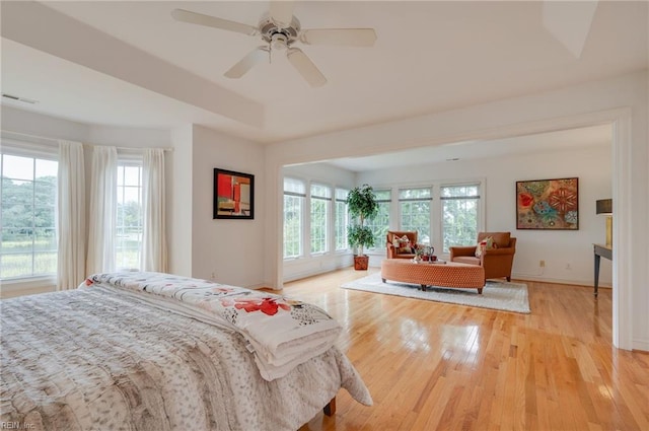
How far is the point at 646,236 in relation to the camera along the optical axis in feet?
8.66

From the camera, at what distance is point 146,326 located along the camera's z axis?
1.40 meters

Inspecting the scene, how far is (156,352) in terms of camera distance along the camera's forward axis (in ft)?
3.72

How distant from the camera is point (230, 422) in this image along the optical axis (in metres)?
1.17

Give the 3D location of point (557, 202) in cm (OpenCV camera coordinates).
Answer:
(434, -25, 559)

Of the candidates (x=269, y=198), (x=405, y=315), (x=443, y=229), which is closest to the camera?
(x=405, y=315)

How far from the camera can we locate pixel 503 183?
6121 mm

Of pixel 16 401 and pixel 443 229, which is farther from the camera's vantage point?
pixel 443 229

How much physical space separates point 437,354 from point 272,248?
302 cm

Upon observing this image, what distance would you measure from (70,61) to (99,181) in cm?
185

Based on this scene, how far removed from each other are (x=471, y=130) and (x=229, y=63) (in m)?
2.68

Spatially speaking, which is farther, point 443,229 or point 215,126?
point 443,229

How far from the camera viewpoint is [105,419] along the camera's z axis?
881mm

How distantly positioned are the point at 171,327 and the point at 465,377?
6.67 feet

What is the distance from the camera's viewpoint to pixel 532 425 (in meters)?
1.69

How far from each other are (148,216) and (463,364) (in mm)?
3992

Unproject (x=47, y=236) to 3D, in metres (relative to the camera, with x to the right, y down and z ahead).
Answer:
(-3.22, 0.25, 3.49)

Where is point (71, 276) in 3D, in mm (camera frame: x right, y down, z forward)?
(-2999, 721, 3559)

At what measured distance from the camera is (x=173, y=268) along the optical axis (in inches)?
162

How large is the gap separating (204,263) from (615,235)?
4507 millimetres

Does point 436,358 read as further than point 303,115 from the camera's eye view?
No

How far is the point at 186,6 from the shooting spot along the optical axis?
2.10 metres

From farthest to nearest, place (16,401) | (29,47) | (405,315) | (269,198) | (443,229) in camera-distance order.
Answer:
1. (443,229)
2. (269,198)
3. (405,315)
4. (29,47)
5. (16,401)
